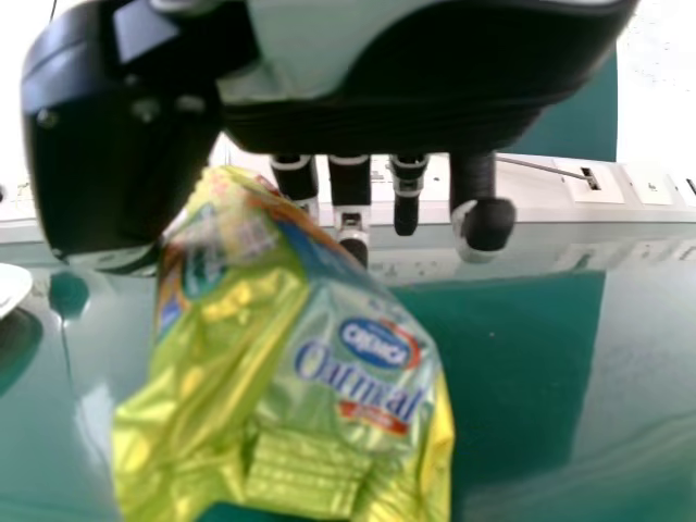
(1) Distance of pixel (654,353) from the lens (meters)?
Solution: around 0.232 meters
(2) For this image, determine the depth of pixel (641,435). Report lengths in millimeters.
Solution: around 163 millimeters
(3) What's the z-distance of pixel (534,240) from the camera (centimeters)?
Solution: around 48.3 centimeters
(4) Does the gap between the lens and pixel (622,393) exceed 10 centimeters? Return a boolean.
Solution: true
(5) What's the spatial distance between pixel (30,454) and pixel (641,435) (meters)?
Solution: around 0.272 meters
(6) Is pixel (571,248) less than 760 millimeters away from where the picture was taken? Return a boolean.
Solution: true
